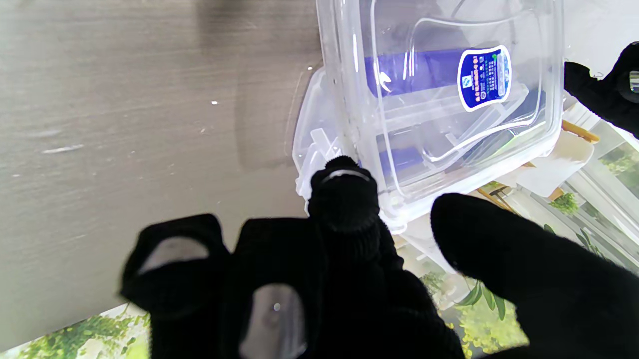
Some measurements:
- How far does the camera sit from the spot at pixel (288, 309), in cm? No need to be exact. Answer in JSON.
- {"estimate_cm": 5}
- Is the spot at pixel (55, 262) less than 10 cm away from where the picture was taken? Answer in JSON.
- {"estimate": false}
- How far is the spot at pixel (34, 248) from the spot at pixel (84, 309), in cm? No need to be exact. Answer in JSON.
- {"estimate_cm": 23}
